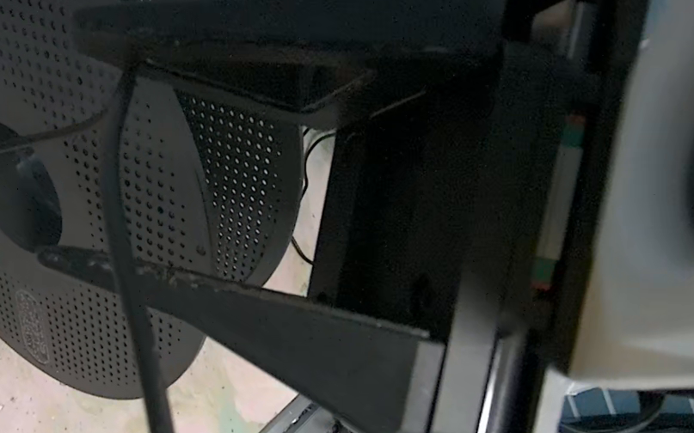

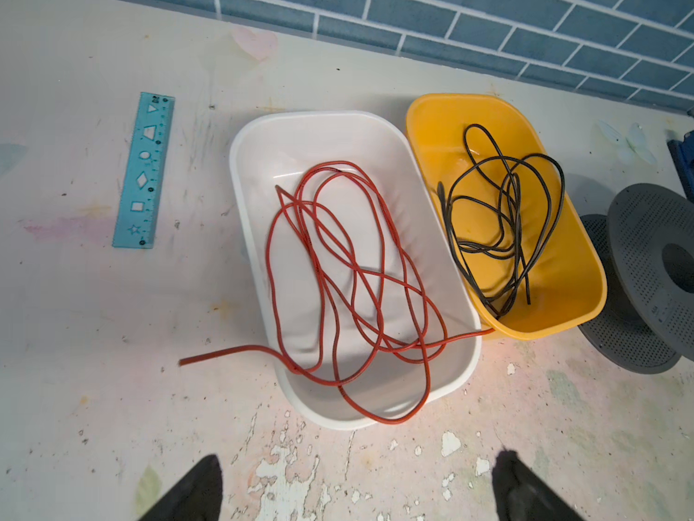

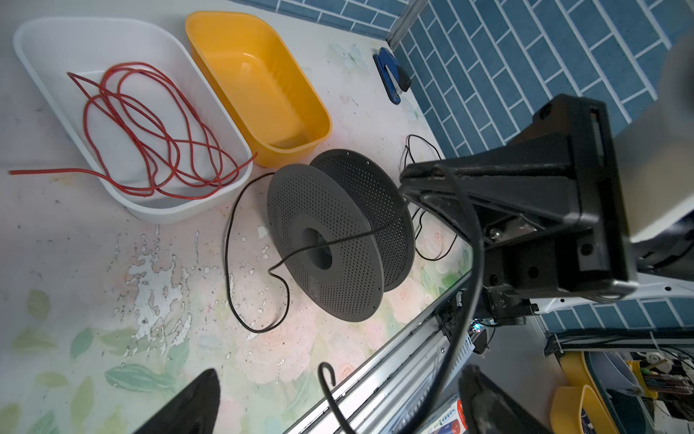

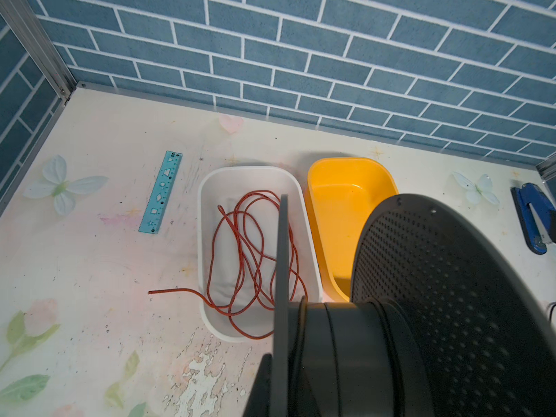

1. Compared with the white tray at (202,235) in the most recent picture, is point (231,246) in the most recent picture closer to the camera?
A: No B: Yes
A: No
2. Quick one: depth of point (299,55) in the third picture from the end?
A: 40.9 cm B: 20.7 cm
A: 40.9 cm
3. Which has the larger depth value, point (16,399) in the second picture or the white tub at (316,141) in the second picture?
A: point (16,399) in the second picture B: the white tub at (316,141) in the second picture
B: the white tub at (316,141) in the second picture
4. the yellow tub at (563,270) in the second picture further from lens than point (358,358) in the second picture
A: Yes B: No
A: Yes
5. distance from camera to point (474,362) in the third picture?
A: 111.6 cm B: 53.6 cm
B: 53.6 cm
